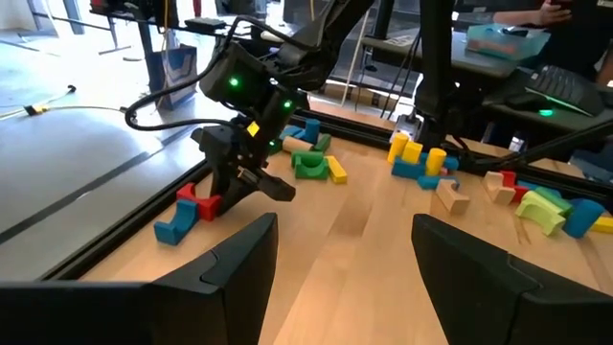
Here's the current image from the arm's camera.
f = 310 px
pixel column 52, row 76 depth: 3.10 m
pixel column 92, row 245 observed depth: 0.38 m
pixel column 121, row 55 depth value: 3.58 m
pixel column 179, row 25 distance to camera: 2.06 m
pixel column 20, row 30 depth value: 3.92 m
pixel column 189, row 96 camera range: 2.97 m
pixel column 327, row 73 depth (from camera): 0.42 m
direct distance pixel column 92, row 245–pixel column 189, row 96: 2.87 m
